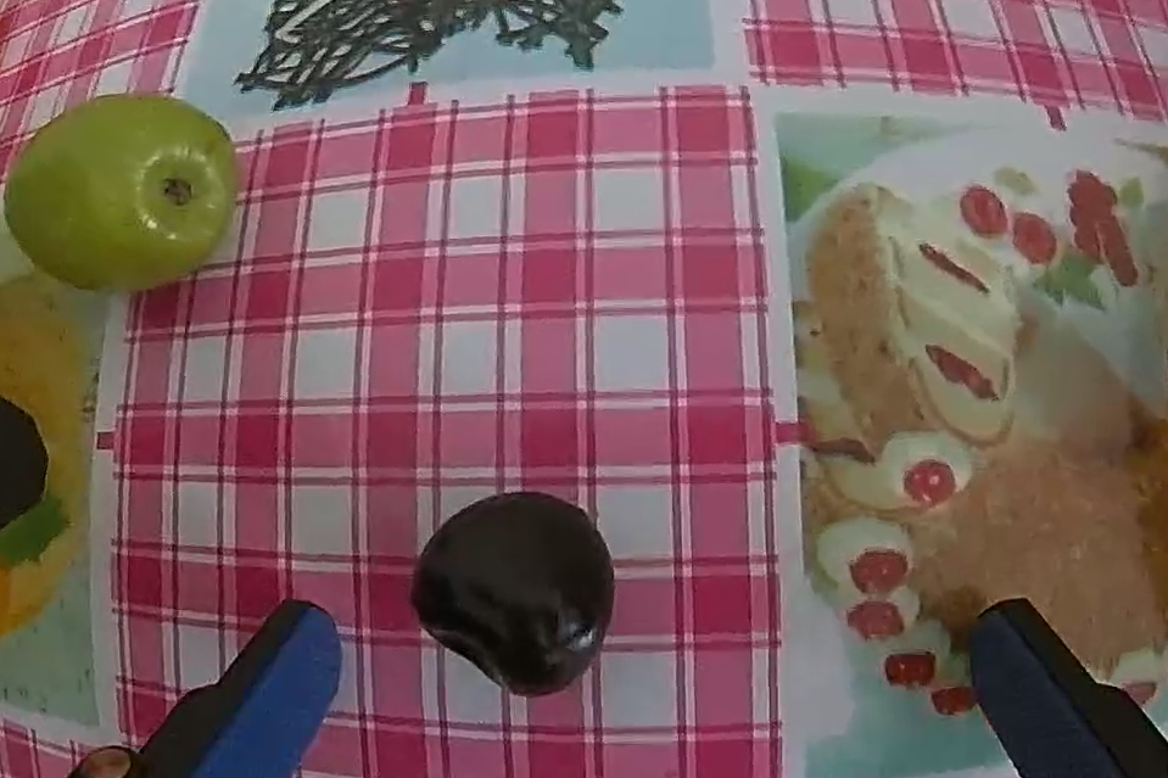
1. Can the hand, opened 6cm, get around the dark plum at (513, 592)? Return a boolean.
True
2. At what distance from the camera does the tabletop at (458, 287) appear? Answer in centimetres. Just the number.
12.0
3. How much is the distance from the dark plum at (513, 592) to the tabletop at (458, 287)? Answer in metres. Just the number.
0.053
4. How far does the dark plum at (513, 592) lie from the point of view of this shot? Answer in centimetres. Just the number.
9.1
